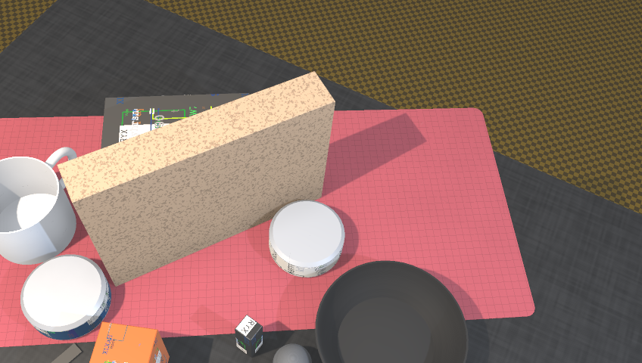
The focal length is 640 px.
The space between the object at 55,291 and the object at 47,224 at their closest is 0.016 meters.
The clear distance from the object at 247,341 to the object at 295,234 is 0.080 meters.
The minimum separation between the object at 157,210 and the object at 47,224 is 0.040 meters.
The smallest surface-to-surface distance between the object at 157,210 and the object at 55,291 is 0.005 meters.
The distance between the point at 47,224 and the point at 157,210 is 0.134 meters.
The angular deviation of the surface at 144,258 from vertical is 0 degrees.
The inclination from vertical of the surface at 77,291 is 90 degrees.
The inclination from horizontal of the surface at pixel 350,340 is 0 degrees.
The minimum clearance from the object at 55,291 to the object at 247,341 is 0.142 meters.
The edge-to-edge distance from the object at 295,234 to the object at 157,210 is 0.005 meters.
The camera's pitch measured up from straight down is 32 degrees.
